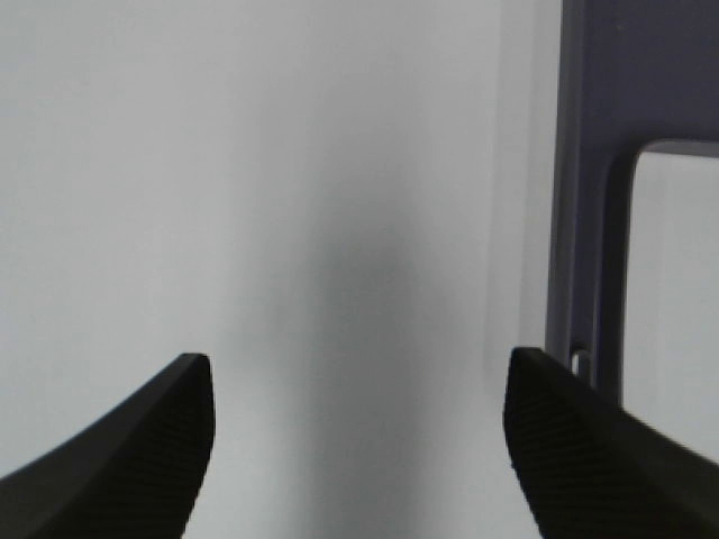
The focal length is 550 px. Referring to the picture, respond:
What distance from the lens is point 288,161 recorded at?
274 mm

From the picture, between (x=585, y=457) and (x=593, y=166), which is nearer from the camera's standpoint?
(x=585, y=457)

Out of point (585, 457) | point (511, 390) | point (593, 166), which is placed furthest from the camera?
point (593, 166)

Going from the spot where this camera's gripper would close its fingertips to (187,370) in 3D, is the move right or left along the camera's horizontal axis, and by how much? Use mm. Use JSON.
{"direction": "left", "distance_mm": 32}

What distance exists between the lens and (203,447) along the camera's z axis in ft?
0.37

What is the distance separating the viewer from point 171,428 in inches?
3.78

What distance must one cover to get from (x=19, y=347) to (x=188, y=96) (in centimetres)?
13.8

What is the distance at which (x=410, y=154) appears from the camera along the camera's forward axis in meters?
0.28

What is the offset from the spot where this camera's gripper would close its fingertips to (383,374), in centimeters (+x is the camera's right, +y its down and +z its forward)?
(1.3, 3.1, 14.9)

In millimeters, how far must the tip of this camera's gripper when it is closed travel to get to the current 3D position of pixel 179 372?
38

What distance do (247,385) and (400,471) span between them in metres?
0.08

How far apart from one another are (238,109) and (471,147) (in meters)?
0.12

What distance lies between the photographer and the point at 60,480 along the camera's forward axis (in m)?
0.07

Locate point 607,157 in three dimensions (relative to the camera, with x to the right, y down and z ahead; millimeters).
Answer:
(131, -46, 294)

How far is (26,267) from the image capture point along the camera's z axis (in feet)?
0.83

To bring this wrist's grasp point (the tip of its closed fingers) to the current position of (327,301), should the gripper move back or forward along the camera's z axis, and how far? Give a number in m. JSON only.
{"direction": "forward", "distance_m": 0.149}

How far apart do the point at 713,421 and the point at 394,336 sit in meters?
0.17

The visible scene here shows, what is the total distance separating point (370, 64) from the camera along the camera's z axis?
28.4 cm

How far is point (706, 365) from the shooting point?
11.55 inches

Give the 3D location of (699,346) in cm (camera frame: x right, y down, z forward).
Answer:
(18.0, 5.3, 29.4)

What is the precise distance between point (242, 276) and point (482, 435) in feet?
0.46

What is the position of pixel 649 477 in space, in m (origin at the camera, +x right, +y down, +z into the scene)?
(0.038, 0.030, 0.072)

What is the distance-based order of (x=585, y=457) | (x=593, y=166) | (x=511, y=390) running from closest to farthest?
(x=585, y=457) → (x=511, y=390) → (x=593, y=166)

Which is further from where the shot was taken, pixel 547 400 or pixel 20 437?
pixel 20 437

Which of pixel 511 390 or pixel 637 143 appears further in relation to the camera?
pixel 637 143

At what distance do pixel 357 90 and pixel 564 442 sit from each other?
0.22 m

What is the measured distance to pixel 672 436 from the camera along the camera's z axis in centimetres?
28.6
